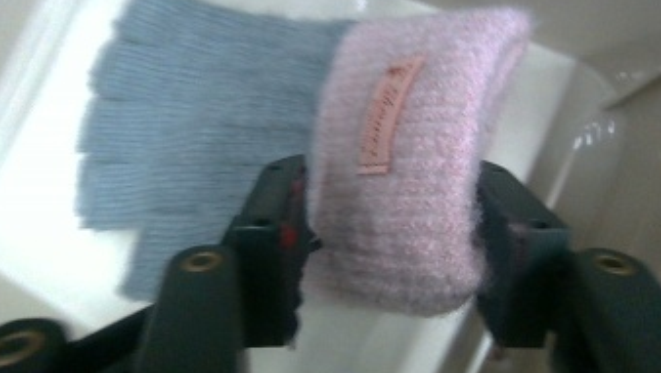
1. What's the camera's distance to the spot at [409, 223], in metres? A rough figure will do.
0.09m
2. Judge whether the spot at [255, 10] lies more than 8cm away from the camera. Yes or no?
Yes
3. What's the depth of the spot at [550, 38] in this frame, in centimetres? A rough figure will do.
15cm
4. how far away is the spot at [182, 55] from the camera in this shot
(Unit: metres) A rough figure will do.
0.16m
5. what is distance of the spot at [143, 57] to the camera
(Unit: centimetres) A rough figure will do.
16cm
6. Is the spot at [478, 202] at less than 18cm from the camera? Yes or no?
Yes
